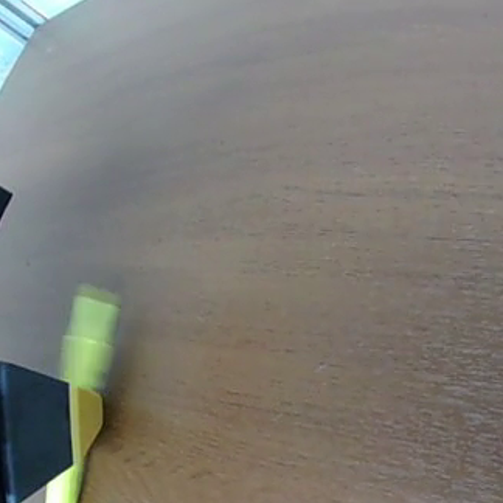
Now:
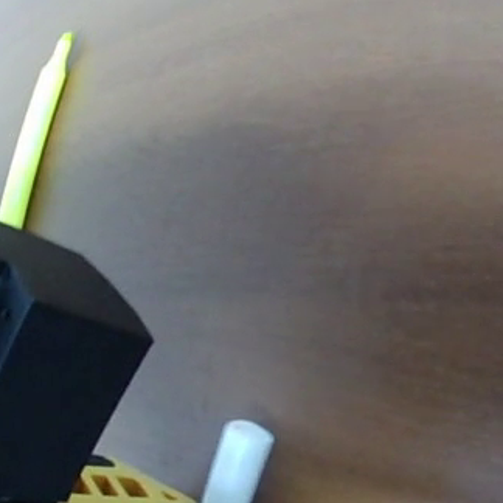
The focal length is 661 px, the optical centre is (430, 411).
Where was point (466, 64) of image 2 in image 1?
out of view
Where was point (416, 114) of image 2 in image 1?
out of view
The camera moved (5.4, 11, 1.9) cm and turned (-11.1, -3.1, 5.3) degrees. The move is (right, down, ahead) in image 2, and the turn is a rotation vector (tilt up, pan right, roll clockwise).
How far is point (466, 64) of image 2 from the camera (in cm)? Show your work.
Same point in image 1: out of view, so can't triangulate
Depth by eye ≈ 17.5 cm
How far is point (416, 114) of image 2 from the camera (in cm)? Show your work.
Same point in image 1: out of view, so can't triangulate
Depth by eye ≈ 18.2 cm
